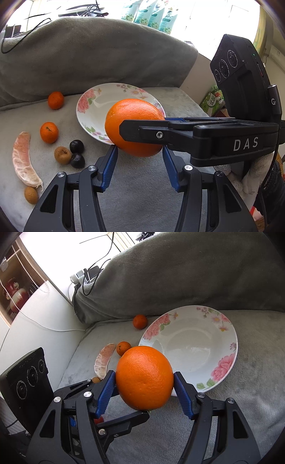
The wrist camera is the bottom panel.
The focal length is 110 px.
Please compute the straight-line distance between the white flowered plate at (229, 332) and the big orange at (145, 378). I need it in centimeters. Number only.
14.9

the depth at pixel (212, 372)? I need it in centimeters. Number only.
12.7

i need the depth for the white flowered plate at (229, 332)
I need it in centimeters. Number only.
13.2

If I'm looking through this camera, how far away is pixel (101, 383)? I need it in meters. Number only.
0.090

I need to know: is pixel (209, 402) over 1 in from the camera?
Yes.

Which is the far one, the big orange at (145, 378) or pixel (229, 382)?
pixel (229, 382)

